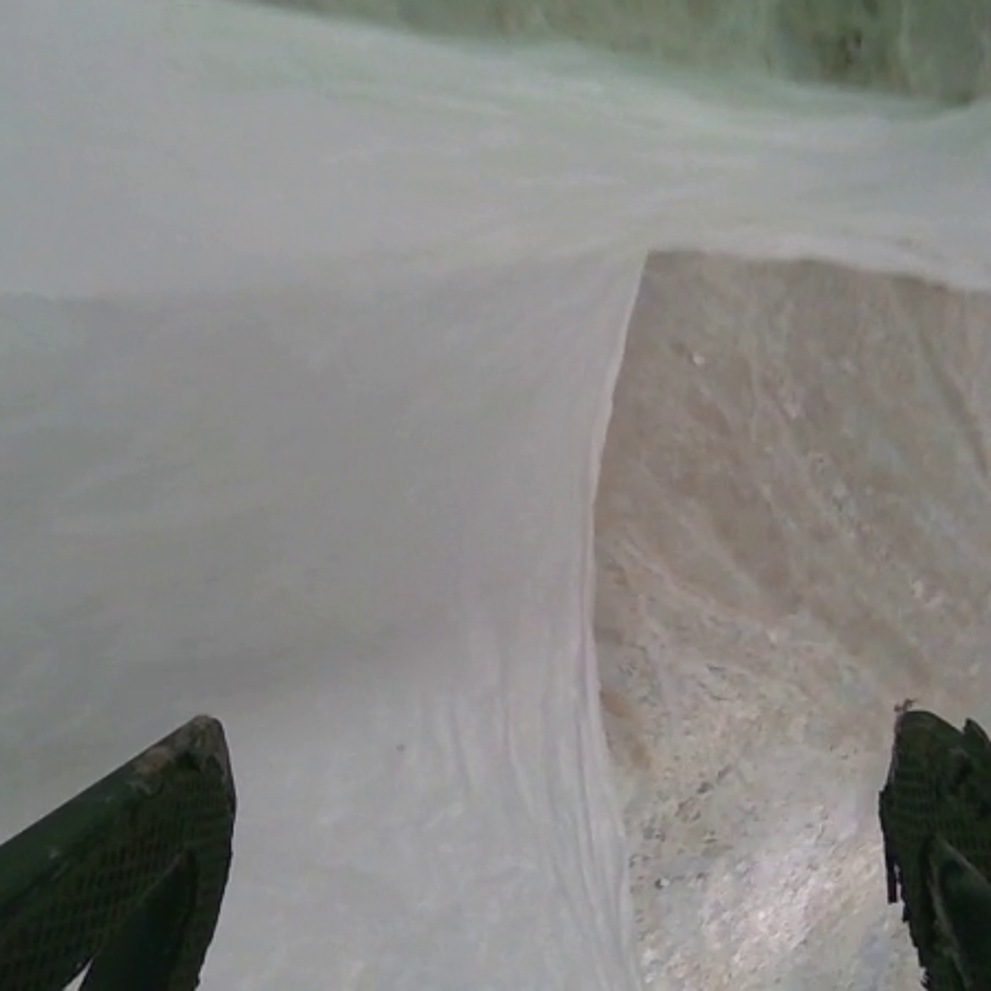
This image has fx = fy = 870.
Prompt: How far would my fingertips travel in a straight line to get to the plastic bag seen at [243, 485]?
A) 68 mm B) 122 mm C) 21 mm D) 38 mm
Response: B

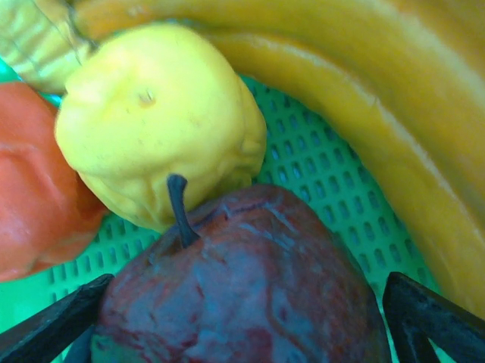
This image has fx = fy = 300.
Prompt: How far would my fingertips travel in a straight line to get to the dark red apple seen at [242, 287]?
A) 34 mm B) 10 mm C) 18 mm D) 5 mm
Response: A

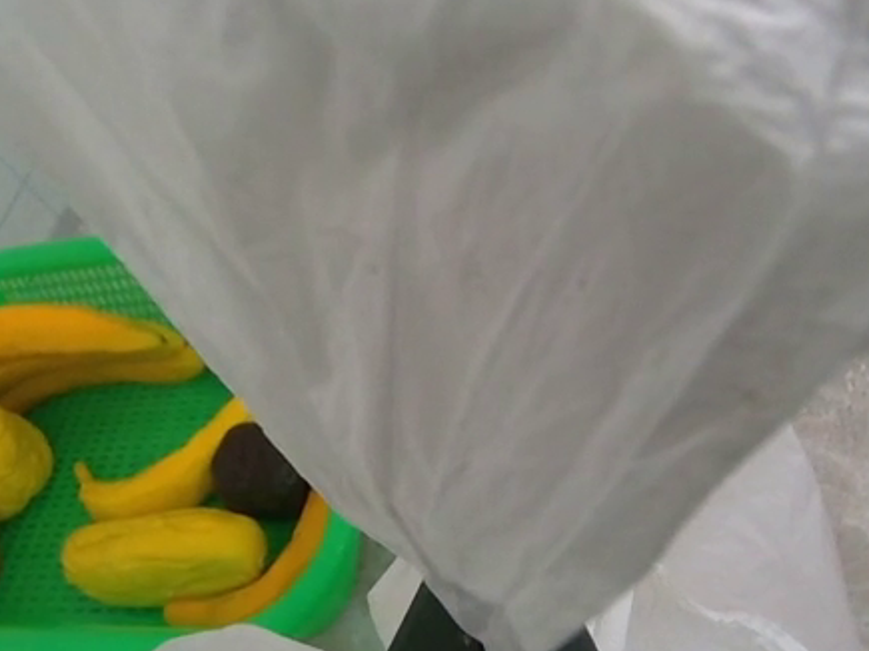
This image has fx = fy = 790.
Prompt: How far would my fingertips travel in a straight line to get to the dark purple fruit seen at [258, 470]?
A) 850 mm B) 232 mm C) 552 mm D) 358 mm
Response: D

